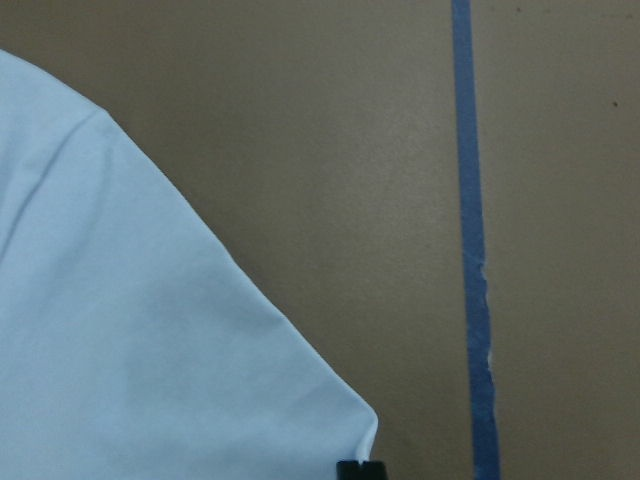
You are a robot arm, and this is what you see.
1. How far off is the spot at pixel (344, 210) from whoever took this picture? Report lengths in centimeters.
21.4 centimeters
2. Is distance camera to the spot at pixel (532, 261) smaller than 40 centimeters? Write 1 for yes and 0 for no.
1
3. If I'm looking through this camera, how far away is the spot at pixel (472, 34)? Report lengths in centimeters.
24.9 centimeters
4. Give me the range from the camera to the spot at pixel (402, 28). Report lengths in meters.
0.251 meters
